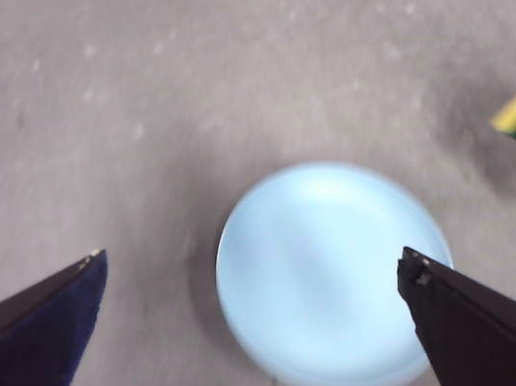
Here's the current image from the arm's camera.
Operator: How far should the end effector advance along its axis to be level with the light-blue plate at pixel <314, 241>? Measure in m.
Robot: 0.248
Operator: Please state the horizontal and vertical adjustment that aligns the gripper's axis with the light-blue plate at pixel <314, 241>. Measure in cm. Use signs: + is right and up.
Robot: +5.7, -13.0
